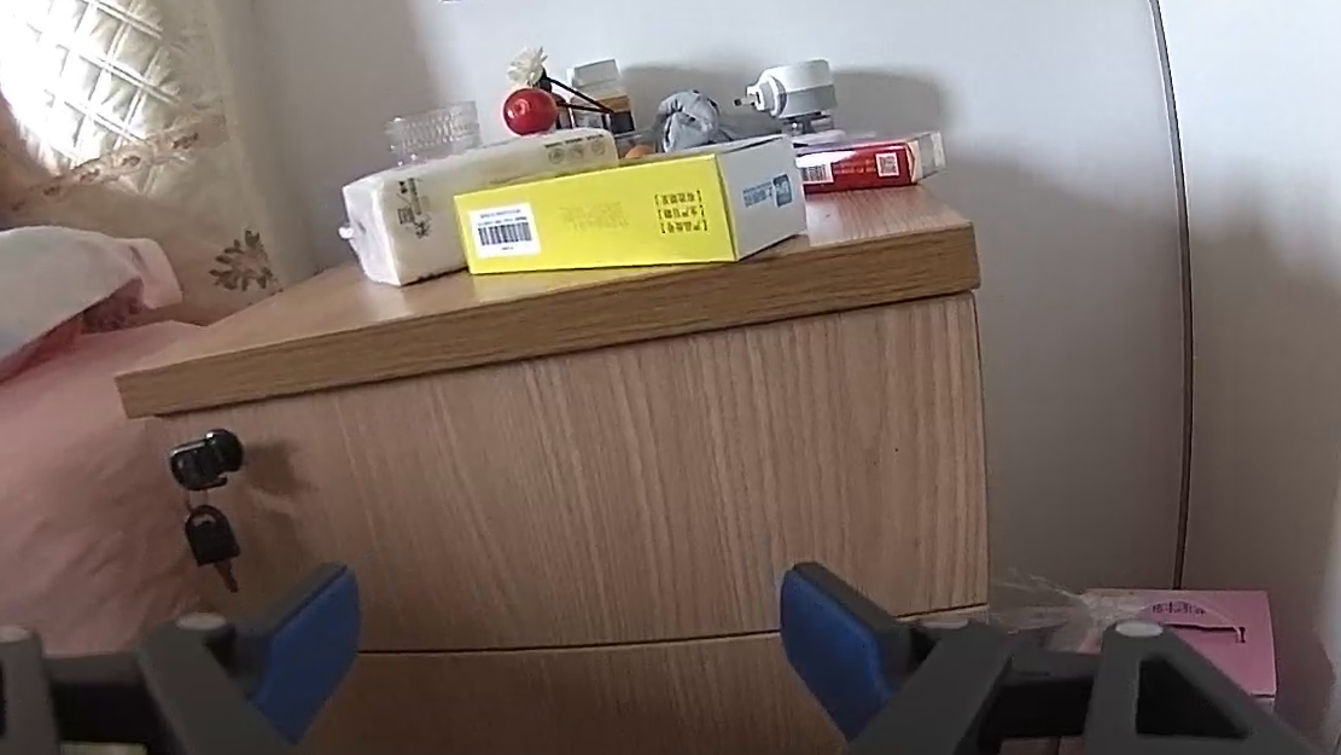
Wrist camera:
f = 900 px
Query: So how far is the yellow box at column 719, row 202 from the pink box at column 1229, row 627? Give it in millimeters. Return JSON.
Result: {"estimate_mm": 519}
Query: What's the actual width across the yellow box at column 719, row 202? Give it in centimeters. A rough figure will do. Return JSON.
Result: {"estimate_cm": 4}
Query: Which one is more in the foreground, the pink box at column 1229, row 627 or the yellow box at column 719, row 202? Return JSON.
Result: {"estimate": "yellow box"}
